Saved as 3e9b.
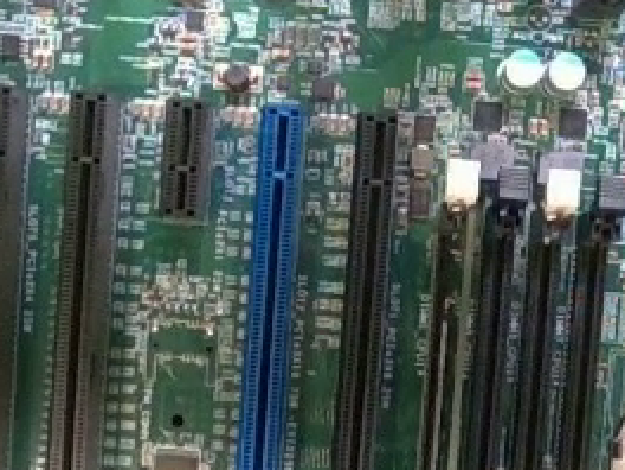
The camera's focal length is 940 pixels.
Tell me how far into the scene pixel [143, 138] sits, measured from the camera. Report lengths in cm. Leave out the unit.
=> 21.0
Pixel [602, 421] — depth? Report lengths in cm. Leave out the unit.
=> 20.1
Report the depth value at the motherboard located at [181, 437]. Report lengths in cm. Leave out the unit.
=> 20.6
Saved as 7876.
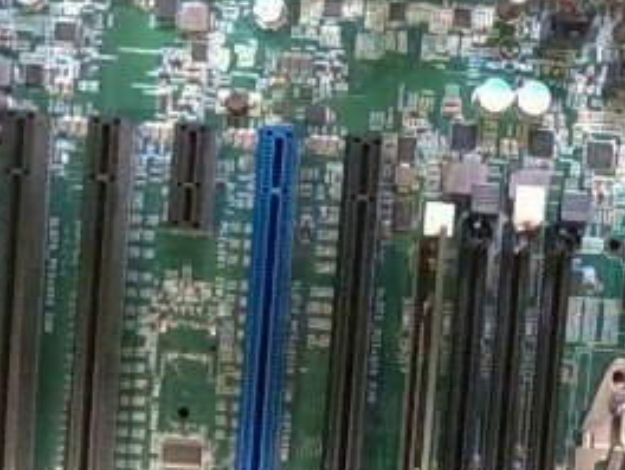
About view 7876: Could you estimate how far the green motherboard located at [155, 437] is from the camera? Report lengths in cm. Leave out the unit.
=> 22.8
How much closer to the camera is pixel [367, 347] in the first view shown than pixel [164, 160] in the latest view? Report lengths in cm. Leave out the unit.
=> 3.1
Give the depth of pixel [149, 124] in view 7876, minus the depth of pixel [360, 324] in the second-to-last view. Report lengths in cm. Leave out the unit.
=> 3.1
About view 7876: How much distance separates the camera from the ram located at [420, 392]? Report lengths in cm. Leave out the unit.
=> 22.4
